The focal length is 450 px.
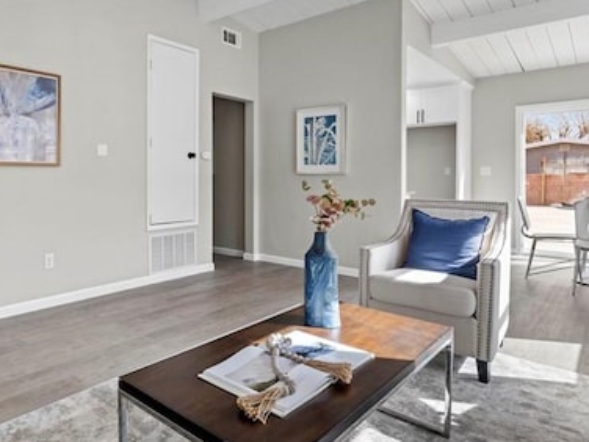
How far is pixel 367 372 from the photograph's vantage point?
1569 mm

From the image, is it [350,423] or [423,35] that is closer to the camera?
[350,423]

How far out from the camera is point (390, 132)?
4714mm

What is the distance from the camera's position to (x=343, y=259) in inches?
202

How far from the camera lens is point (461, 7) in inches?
195

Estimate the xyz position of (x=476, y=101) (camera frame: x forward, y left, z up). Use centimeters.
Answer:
(712, -263, 181)

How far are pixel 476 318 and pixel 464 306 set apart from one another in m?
0.08

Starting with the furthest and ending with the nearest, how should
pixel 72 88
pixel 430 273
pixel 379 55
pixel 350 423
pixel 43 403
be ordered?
pixel 379 55 → pixel 72 88 → pixel 430 273 → pixel 43 403 → pixel 350 423

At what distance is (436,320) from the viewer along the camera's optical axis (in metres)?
2.74

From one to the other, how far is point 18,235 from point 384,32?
394 centimetres

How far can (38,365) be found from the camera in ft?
7.98

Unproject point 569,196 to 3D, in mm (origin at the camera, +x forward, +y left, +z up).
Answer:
(6688, -3545, 368)

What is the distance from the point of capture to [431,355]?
1840mm

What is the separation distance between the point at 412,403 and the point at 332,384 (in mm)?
1009

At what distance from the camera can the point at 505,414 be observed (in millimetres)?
2289

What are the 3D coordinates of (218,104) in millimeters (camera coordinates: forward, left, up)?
(6198, 1099, 1671)

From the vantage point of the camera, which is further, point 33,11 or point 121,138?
point 121,138

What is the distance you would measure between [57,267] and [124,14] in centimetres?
240

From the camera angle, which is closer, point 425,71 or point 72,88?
point 72,88

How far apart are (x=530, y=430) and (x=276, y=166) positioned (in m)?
3.96

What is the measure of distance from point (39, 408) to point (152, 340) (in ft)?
3.13

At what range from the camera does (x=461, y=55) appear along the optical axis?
621cm

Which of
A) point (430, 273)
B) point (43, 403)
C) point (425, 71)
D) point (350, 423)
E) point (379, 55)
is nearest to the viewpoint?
point (350, 423)
